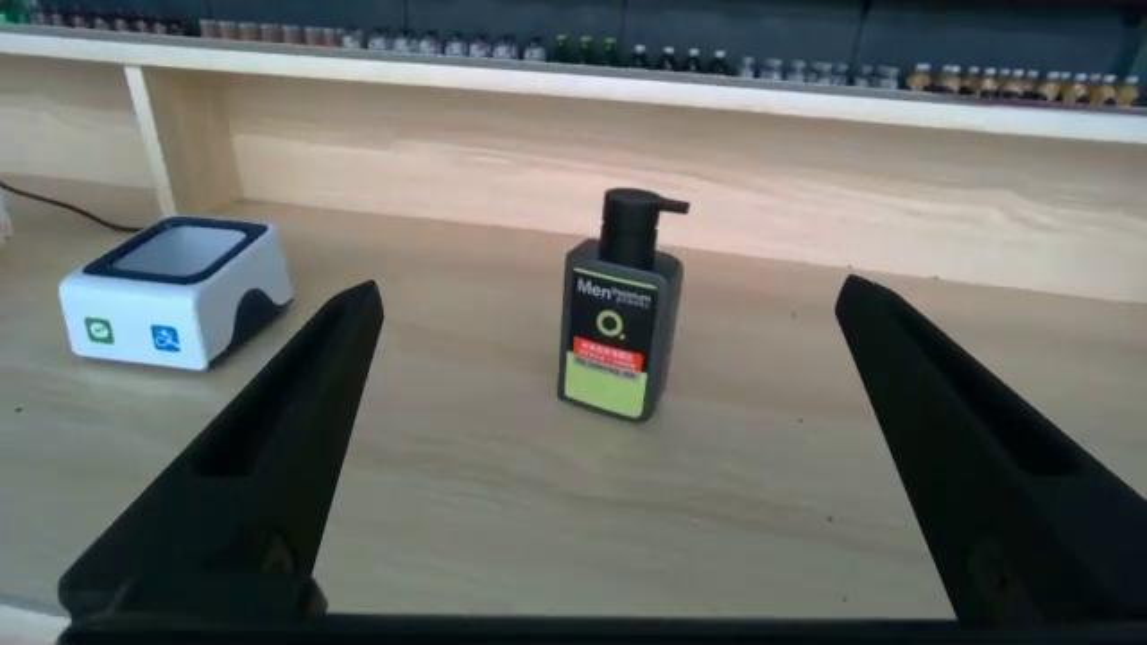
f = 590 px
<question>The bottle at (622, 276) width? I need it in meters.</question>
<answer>0.068 m</answer>
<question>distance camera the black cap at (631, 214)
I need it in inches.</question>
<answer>13.0 in</answer>
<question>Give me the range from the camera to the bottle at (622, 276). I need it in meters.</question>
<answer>0.342 m</answer>
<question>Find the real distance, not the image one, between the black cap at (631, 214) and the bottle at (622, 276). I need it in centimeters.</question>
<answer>3.7 cm</answer>
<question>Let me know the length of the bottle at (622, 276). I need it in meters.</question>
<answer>0.141 m</answer>
